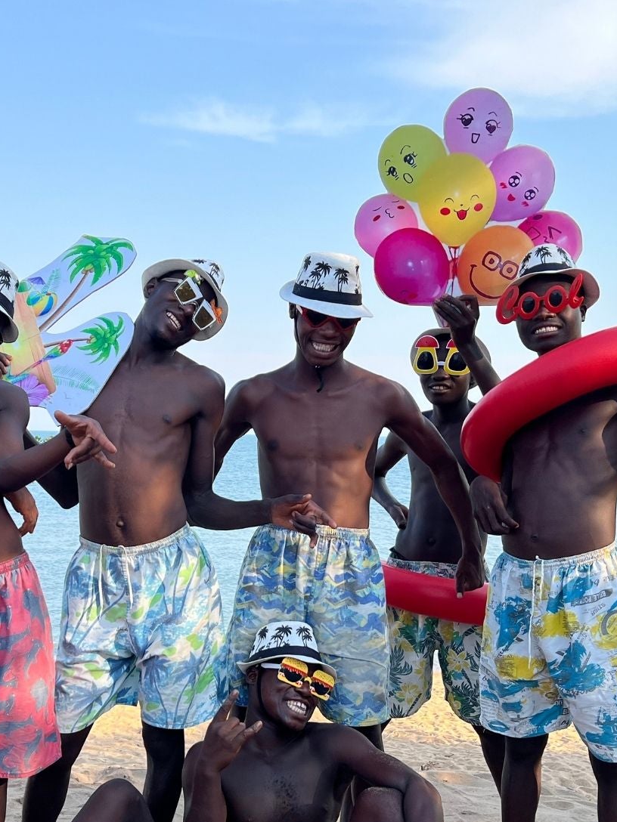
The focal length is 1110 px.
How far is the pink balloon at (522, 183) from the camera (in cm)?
519.9
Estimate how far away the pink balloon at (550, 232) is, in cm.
527.7
